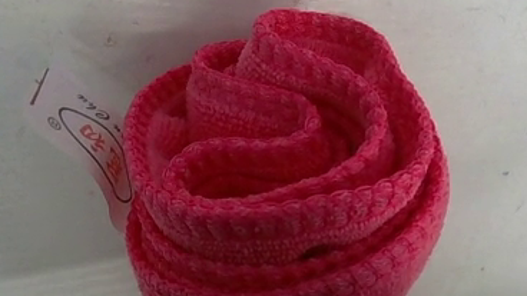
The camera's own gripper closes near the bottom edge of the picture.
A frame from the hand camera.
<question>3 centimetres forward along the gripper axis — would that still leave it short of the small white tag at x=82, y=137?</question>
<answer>no</answer>
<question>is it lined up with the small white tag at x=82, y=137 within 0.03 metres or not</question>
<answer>no</answer>
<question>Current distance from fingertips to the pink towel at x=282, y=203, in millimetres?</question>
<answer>66 millimetres</answer>
